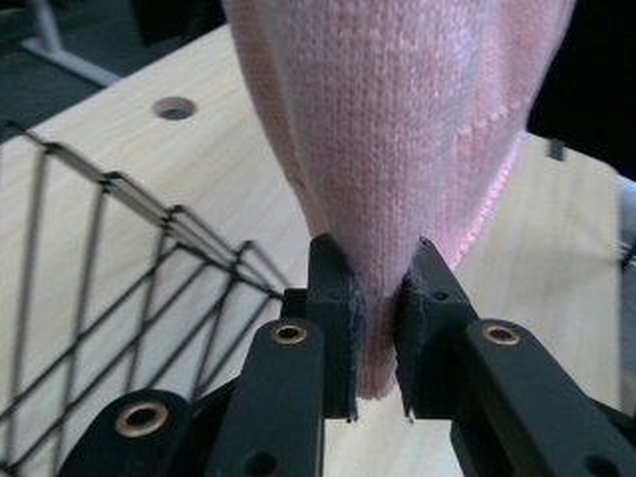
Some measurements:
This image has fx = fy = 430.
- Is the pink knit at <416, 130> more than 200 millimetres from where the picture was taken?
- No
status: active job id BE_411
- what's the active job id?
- the active job id is BE_411.
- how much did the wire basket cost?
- can't tell from the photo
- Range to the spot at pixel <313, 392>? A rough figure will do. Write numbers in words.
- Fifty-nine millimetres
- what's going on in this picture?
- a black gripper is pinching a piece of pink knit fabric above a light wood table, with a black wire basket off to the left.
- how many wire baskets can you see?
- there's just one wire basket.
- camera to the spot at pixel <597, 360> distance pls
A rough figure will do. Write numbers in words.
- Three hundred sixty-three millimetres
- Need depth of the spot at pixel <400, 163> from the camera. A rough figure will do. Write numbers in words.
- Seventy-three millimetres
